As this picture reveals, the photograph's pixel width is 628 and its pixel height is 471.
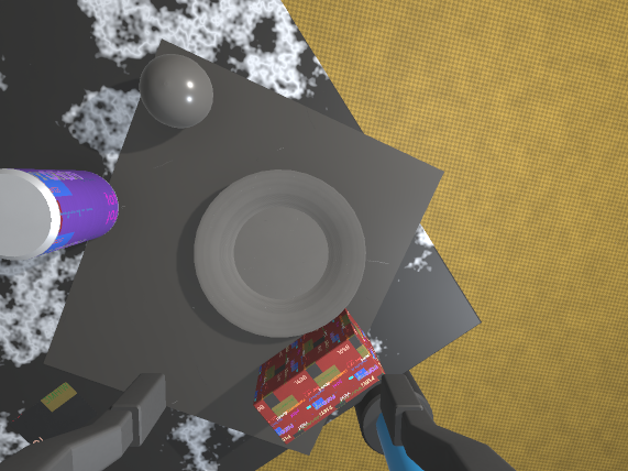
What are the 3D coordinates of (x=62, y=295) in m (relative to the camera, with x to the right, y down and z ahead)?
(-0.283, 0.067, 0.419)

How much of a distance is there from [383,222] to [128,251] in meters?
0.29

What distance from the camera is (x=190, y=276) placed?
0.42 metres

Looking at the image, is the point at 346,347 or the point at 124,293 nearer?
the point at 346,347

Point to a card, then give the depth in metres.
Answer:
(54, 415), 0.440 metres

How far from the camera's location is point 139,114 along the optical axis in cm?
39.2

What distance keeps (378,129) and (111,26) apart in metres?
0.98

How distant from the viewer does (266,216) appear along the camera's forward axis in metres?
0.41

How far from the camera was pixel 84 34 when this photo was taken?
0.38 m

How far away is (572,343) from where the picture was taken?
4.648 feet

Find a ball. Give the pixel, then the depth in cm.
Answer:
[176, 90], 32.9 cm

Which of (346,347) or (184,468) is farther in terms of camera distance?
(184,468)

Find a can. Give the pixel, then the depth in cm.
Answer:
(37, 210), 29.6 cm

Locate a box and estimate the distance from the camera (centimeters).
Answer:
[316, 376], 36.5 centimeters

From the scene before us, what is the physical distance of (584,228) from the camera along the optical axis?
1345 millimetres

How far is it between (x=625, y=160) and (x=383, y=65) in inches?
36.84

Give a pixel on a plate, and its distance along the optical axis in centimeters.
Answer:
(279, 253), 42.0 centimeters

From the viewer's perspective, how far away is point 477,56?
1229 millimetres

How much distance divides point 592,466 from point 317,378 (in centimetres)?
180.0

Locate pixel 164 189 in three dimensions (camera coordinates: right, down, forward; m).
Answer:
(-0.163, -0.050, 0.405)

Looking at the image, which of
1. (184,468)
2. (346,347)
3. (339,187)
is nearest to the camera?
(346,347)

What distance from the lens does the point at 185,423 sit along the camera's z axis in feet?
1.48
